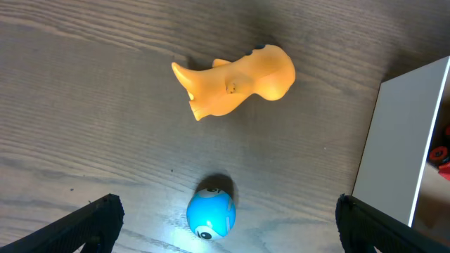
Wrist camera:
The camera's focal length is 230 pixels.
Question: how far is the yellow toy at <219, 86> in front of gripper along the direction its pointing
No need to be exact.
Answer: 18 centimeters

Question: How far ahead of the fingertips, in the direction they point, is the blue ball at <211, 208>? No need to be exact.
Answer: 12 centimeters

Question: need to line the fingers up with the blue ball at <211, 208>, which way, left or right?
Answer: left

